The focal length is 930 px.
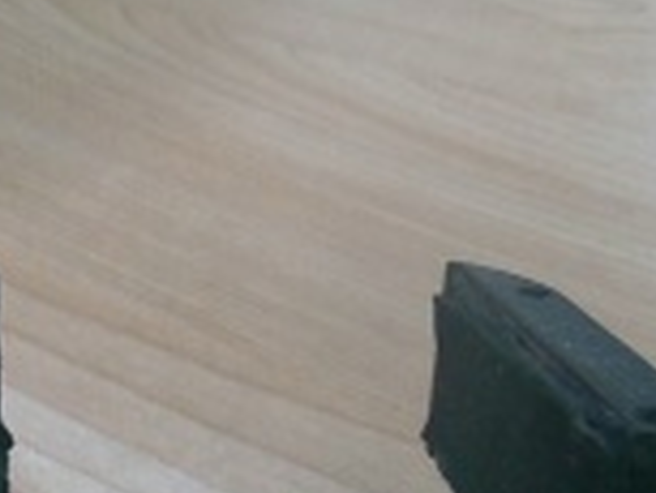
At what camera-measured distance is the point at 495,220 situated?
0.670 ft

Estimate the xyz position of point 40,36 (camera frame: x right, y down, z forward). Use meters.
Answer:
(-0.081, -0.060, 0.257)

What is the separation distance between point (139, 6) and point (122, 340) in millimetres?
124

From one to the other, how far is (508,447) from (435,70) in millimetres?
166

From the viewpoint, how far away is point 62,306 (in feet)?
0.610

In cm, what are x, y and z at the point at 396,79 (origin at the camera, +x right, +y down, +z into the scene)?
(1.6, -4.1, 24.0)

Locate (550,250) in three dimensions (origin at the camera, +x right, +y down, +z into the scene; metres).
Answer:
(0.043, 0.001, 0.198)

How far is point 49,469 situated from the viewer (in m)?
0.159

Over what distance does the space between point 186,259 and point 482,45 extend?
10.1 cm

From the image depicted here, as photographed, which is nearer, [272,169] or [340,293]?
[340,293]

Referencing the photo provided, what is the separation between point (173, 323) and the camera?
183 millimetres

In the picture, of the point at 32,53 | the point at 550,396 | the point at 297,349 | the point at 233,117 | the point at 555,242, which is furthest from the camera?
the point at 32,53

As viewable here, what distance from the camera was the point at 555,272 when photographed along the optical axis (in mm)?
194

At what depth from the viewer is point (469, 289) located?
98 millimetres

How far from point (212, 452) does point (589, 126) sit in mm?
118

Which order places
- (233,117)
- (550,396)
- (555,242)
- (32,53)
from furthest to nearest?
(32,53), (233,117), (555,242), (550,396)

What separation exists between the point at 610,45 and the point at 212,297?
12.4cm

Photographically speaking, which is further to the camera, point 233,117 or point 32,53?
point 32,53

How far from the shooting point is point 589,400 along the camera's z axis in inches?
3.11

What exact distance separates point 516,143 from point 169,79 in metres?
0.087

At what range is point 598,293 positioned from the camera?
19.0 centimetres

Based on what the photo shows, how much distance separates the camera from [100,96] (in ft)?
0.775
